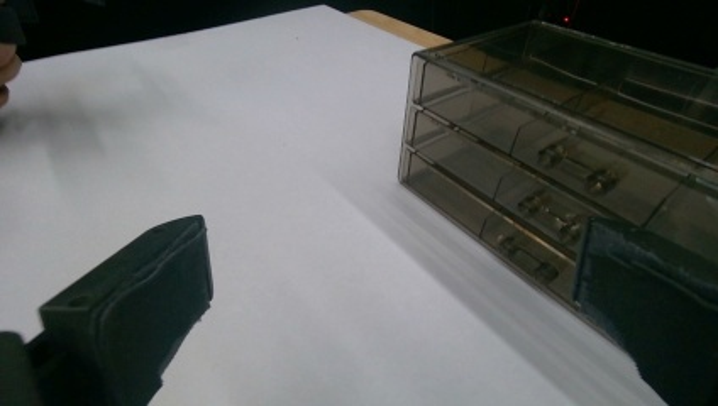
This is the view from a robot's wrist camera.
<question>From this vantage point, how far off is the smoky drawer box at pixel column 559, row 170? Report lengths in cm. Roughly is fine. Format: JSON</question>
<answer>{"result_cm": 19}</answer>
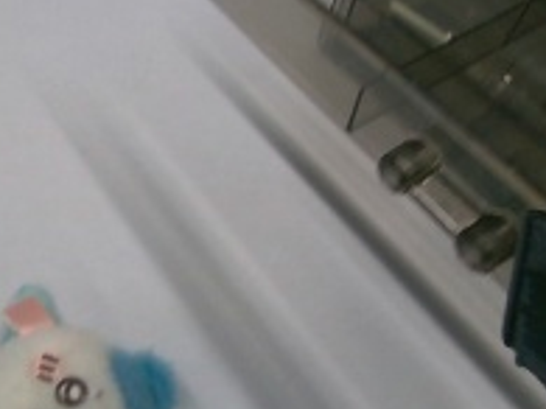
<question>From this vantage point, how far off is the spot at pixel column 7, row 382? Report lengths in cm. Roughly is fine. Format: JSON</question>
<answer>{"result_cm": 14}</answer>
